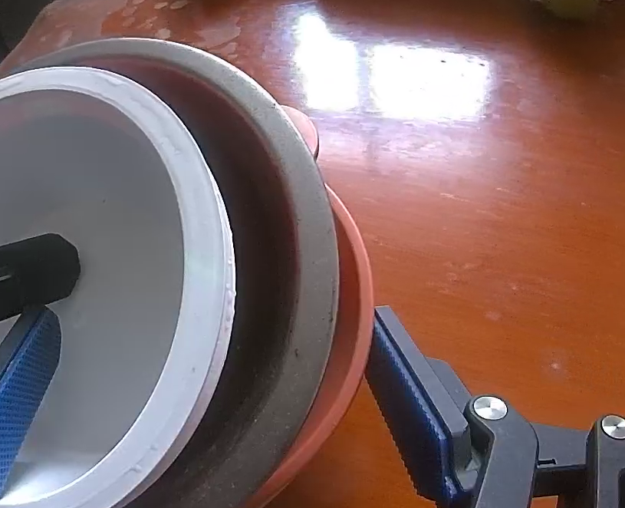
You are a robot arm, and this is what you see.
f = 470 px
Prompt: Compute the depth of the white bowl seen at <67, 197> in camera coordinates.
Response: About 0.120m.

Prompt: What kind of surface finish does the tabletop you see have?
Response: Glossy and reflective

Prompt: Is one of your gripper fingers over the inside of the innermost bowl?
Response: Yes, it is

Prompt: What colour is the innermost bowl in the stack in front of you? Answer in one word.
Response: White

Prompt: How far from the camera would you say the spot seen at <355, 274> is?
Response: About 0.108m.

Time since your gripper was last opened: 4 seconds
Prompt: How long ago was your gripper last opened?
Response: 4 seconds ago

